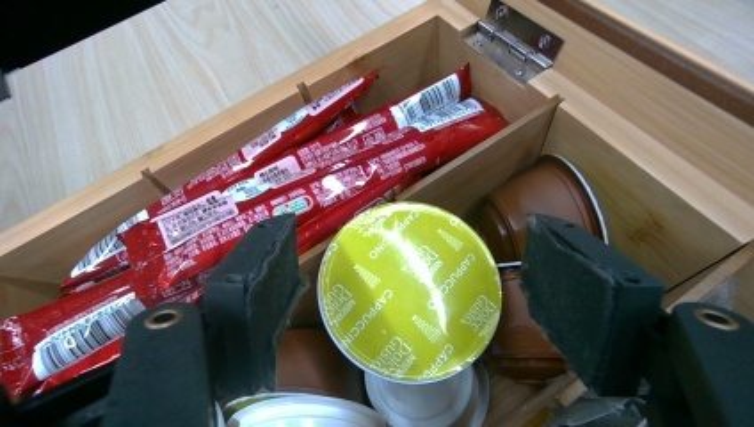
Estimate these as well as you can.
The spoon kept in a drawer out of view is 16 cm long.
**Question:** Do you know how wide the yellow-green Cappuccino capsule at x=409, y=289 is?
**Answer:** approx. 0.052m

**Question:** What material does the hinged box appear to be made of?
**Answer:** The box appears to be made of wood.

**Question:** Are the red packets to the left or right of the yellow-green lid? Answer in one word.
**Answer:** Left

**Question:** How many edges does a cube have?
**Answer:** A cube has 12 edges.

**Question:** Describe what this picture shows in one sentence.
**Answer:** A dark gripper is positioned around a coffee capsule with a yellow-green lid, above an open divided box holding red stick packets and more capsules.

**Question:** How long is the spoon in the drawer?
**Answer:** The spoon is 16 cm long.

